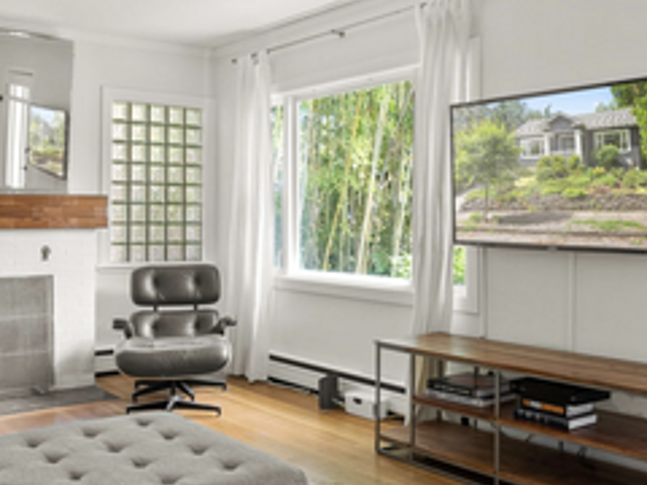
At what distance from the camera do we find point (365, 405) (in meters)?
4.89

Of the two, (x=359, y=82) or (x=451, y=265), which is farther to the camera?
(x=359, y=82)

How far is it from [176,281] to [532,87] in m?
2.72

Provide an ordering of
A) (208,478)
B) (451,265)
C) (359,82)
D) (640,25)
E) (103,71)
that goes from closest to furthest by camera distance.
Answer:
(208,478) < (640,25) < (451,265) < (359,82) < (103,71)

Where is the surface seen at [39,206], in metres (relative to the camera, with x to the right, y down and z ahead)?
(-1.88, -0.24, 5.61)

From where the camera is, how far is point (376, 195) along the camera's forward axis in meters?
5.22

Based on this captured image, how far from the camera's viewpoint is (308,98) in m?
5.73

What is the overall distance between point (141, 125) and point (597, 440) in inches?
168

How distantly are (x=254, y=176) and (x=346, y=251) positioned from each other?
97 centimetres

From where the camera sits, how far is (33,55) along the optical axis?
5.76 meters

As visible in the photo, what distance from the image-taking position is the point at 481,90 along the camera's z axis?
14.0ft

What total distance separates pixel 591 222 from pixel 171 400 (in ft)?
9.01

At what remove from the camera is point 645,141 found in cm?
337

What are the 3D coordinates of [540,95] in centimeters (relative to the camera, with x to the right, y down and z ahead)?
(95, -65, 373)

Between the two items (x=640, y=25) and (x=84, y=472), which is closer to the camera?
(x=84, y=472)

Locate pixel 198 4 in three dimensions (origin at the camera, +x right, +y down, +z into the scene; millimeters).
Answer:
(-776, -1476, 5232)

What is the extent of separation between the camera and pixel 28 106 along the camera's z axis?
578cm

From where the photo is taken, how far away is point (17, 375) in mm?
5673

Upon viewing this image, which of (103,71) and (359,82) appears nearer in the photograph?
(359,82)

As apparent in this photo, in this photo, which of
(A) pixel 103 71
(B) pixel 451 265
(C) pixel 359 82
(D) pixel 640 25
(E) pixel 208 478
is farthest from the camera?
(A) pixel 103 71

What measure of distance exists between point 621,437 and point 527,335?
0.87 meters

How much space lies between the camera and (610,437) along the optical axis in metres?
3.26

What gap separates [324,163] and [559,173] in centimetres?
221
